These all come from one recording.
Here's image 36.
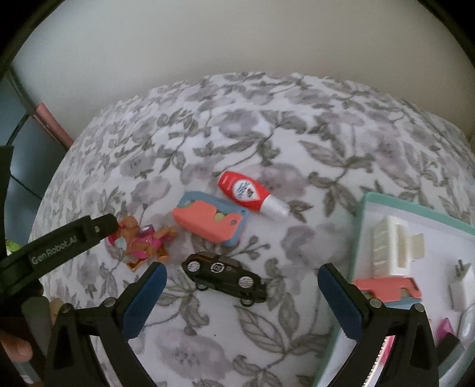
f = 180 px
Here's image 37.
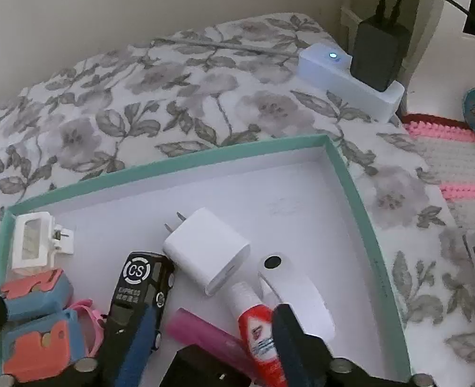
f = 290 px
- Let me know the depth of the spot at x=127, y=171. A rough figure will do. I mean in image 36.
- approximately 0.25 m
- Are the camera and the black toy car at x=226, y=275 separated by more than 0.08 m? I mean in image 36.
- yep
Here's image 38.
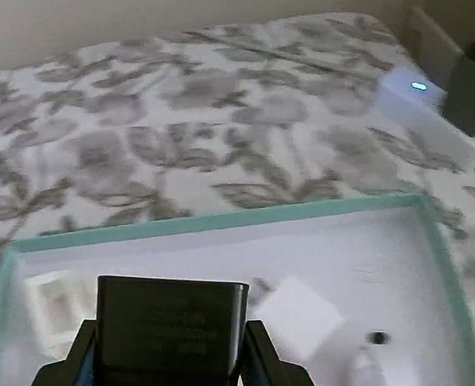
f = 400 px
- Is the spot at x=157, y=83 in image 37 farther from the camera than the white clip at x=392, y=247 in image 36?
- yep
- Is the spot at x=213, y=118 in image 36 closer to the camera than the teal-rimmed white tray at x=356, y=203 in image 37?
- nope
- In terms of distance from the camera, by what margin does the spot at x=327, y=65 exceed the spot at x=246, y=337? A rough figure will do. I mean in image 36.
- approximately 0.13 m
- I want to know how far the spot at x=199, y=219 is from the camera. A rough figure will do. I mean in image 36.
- approximately 0.17 m
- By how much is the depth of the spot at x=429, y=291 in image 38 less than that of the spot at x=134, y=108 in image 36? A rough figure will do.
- 0.14 m
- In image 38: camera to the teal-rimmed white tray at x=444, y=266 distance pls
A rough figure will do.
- approximately 0.23 m
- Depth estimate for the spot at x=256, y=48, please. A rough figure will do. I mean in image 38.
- approximately 0.42 m
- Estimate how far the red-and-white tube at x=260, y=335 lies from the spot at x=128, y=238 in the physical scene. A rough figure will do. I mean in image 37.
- approximately 0.13 m
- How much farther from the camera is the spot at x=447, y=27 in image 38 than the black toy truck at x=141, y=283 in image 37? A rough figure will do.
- 0.28 m
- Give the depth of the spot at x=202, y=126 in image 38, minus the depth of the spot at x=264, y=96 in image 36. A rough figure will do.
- 0.06 m
